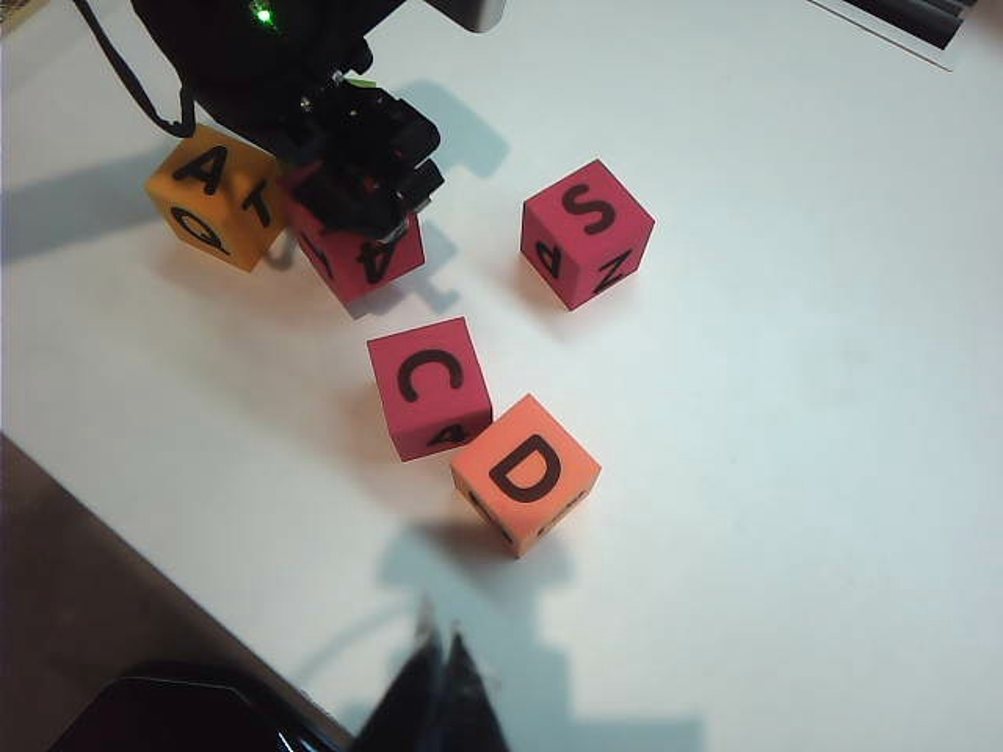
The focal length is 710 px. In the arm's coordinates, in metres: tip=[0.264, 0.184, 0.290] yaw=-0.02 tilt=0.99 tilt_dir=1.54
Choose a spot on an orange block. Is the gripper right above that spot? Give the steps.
Orange block: pixel (524, 470)
Going straight down, the gripper lands at: (480, 692)
Gap right in the picture ≈ 0.017 m
Gap up in the picture ≈ 0.091 m
Picture right, in the arm's axes = (cos(yaw), sin(yaw)) = (cos(-0.02), sin(-0.02)) = (1.000, -0.020)
Picture up, in the arm's axes = (-sin(yaw), cos(yaw)) = (0.020, 1.000)
Move = gap right × picture right + gap up × picture up = 0.017 × (1.000, -0.020) + 0.091 × (0.020, 1.000) = (0.019, 0.091) m
New position = tip + move = (0.264, 0.184) + (0.019, 0.091) = (0.283, 0.275) m
Length of the move = √(0.019² + 0.091²) = 0.093 m
Lined up (within 0.02 m)? 0.093 ≥ 0.02, so no
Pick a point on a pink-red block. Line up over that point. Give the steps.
Pink-red block: pixel (586, 231)
Going straight down, the gripper lands at: (480, 692)
Gap right in the picture ≈ 0.048 m
Gap up in the picture ≈ 0.221 m
Picture right, in the arm's axes = (cos(yaw), sin(yaw)) = (cos(-0.02), sin(-0.02)) = (1.000, -0.020)
Picture up, in the arm's axes = (-sin(yaw), cos(yaw)) = (0.020, 1.000)
Move = gap right × picture right + gap up × picture up = 0.048 × (1.000, -0.020) + 0.221 × (0.020, 1.000) = (0.052, 0.220) m
New position = tip + move = (0.264, 0.184) + (0.052, 0.220) = (0.316, 0.404) m
Length of the move = √(0.052² + 0.220²) = 0.226 m
Lined up to begin with (within 0.02 m)? 0.226 ≥ 0.02, so no
